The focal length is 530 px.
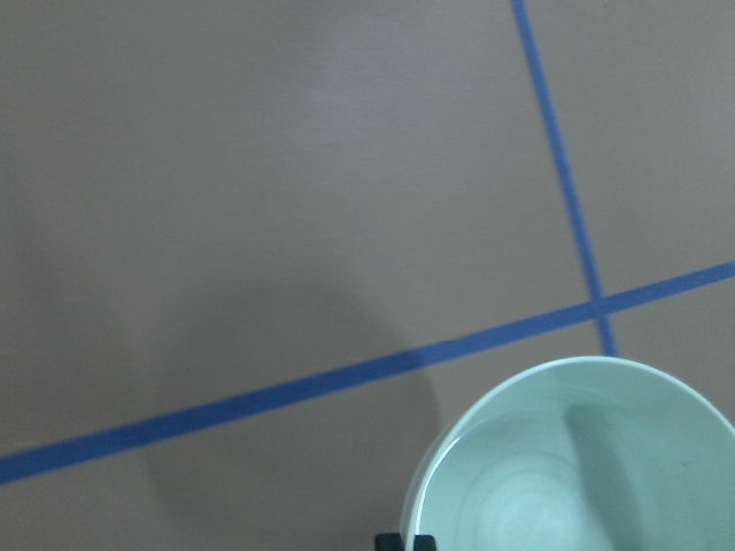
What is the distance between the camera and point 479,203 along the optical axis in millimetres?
294

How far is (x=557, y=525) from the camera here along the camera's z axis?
0.226 meters

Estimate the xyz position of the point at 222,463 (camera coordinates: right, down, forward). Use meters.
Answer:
(-0.061, 0.078, 0.224)

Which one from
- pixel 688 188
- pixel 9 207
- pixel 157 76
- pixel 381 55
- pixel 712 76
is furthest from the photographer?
pixel 712 76

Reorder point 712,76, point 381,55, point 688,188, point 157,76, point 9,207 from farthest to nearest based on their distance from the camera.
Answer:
point 712,76 → point 688,188 → point 381,55 → point 157,76 → point 9,207

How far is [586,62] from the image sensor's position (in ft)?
1.121

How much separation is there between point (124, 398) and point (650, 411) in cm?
20.7

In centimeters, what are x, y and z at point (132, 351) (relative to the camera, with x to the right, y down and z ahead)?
(-9.6, 3.0, 21.8)

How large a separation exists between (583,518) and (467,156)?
0.613ft

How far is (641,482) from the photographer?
0.217 meters

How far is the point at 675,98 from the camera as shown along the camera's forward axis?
37.0 cm

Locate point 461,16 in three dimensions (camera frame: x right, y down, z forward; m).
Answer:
(0.054, -0.151, 0.309)

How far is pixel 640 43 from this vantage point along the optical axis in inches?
14.35

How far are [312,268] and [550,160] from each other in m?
0.164

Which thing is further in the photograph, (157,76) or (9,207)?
(157,76)

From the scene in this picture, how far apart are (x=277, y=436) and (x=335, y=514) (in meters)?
0.044

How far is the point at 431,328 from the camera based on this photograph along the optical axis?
0.888 ft

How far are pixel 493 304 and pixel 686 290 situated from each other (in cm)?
15.1

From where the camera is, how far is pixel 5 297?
0.668ft

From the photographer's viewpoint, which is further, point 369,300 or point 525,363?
point 525,363

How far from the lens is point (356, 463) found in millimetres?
246

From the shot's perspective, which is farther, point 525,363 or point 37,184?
point 525,363

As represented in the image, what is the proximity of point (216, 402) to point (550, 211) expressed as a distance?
0.212 m
